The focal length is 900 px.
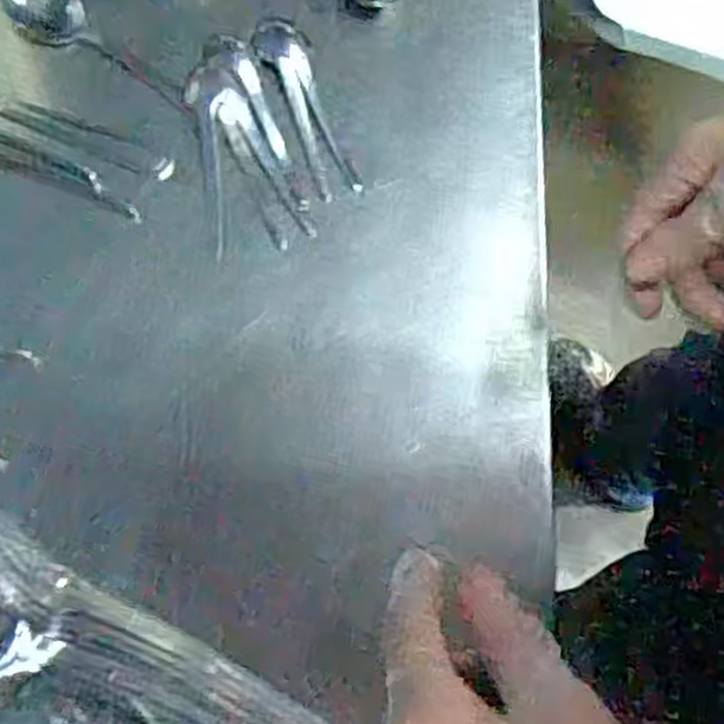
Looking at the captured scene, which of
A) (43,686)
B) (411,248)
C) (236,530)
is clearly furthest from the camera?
(411,248)

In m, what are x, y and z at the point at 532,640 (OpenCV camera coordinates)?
(0.056, 0.092, 0.303)

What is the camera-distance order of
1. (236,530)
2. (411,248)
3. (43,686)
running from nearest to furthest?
1. (43,686)
2. (236,530)
3. (411,248)

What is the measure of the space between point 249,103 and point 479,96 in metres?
0.144

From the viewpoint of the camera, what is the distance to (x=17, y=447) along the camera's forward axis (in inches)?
18.78

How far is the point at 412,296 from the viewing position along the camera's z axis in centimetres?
52.3

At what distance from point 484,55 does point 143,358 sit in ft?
0.941

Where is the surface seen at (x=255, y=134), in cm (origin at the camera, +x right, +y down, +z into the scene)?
(-6.5, -13.9, 54.2)

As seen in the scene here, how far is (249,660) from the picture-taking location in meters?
0.455

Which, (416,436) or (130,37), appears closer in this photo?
(416,436)

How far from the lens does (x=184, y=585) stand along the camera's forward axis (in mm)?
466

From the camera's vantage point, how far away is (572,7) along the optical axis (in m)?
1.174

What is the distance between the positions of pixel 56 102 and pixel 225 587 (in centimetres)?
30.8

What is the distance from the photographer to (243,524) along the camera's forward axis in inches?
19.07

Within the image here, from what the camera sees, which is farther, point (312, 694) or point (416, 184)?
point (416, 184)

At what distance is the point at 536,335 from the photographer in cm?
51.5

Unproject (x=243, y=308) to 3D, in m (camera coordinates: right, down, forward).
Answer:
(-0.069, -0.031, 0.517)

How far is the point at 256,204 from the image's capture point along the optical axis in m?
0.534

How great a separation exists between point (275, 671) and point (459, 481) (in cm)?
13.8

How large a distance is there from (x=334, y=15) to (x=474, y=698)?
432 mm

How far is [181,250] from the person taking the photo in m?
0.525

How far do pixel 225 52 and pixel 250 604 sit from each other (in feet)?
1.094
